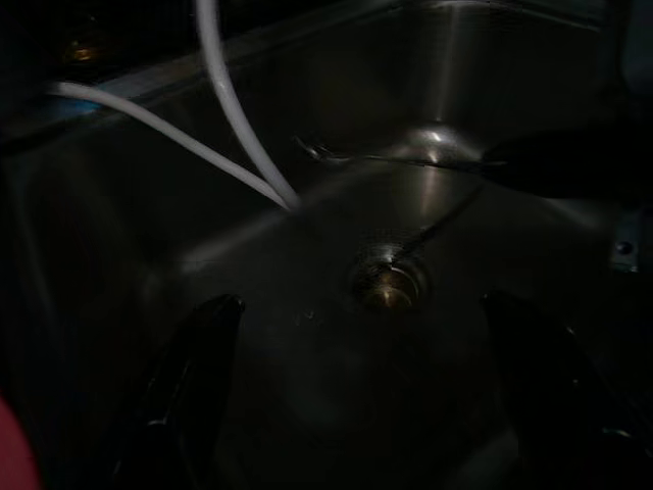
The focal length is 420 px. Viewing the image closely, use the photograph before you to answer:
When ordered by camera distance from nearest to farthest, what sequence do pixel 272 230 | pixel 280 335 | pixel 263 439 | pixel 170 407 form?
pixel 170 407 < pixel 263 439 < pixel 280 335 < pixel 272 230

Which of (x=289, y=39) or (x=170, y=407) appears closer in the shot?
(x=170, y=407)

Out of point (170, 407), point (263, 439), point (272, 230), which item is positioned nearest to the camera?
point (170, 407)

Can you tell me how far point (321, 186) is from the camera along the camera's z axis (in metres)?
0.508

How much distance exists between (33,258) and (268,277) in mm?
224

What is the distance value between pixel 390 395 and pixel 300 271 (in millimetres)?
160

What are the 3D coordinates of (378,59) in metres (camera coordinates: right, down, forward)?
(0.054, -0.206, 0.465)

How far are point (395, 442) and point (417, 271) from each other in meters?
0.175

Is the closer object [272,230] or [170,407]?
[170,407]

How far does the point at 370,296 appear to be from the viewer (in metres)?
0.417

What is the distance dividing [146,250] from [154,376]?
0.366 m

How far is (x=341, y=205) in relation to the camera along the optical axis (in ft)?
1.636

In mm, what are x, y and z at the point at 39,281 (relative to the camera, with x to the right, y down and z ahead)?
(-170, 22, 240)

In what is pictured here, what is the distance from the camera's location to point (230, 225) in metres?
0.460

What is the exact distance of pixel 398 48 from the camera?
0.469 metres

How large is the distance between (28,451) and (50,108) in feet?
0.891

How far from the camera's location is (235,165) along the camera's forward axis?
0.314m

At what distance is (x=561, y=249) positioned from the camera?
0.435 meters

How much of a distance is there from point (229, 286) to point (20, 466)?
31.7 cm

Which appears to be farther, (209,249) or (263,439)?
(209,249)

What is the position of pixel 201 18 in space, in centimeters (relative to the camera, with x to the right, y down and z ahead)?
(-7.7, -13.4, 24.7)

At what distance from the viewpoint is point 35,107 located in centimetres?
30.0

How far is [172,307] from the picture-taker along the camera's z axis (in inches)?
16.13
